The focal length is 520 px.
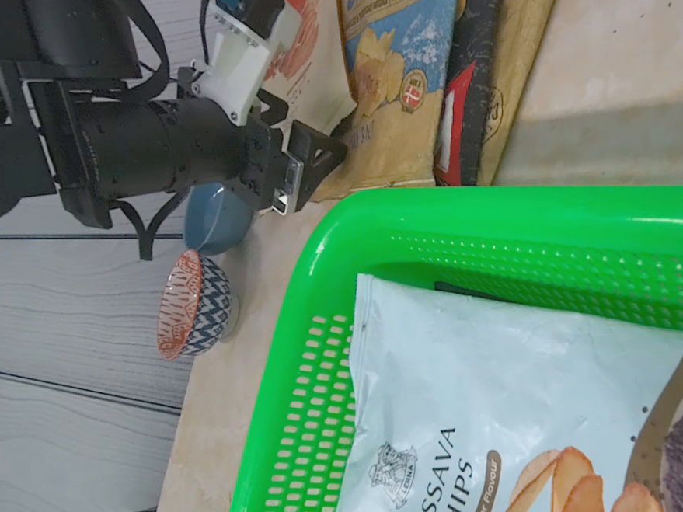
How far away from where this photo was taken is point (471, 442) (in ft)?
0.79

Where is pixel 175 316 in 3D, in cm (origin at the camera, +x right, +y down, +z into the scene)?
(-17.6, 6.8, 66.7)

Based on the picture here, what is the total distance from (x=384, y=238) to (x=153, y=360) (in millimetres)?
550

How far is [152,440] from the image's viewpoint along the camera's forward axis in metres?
0.77

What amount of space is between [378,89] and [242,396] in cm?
32.9

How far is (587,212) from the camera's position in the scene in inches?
6.58

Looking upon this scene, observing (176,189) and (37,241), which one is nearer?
(176,189)

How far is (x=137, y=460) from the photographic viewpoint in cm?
76.6

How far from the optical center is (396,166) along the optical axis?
39.7 cm

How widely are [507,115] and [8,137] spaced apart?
280mm

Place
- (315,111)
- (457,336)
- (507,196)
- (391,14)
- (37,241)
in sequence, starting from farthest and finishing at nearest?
(37,241) > (315,111) > (391,14) > (457,336) > (507,196)

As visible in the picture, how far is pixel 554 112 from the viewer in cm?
30.8

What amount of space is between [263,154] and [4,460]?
519 millimetres

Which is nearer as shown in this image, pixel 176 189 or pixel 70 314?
pixel 176 189

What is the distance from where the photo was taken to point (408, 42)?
40.3cm

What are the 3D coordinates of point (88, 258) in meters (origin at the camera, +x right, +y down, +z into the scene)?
(-0.282, 0.008, 0.731)

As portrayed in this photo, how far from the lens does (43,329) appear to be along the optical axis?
2.363ft

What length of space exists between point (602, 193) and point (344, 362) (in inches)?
8.25

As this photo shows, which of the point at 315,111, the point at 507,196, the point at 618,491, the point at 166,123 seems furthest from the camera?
the point at 315,111

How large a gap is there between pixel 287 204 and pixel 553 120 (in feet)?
0.73

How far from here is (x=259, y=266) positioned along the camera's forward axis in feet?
2.06

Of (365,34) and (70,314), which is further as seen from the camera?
(70,314)

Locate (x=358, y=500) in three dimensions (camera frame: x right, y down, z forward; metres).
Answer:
(0.010, 0.128, 0.292)
